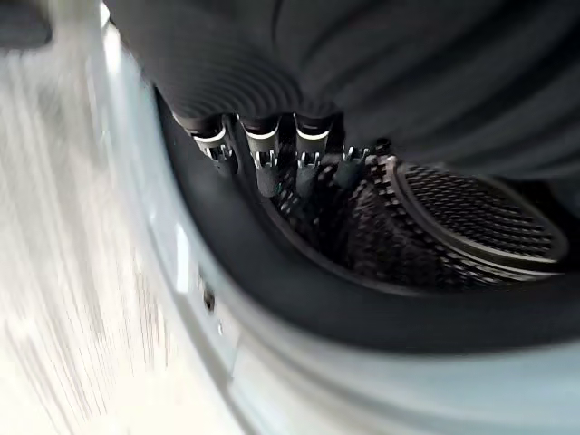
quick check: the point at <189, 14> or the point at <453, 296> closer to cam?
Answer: the point at <189, 14>
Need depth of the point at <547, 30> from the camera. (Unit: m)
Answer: 0.035 m
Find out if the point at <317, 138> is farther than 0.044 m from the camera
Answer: yes
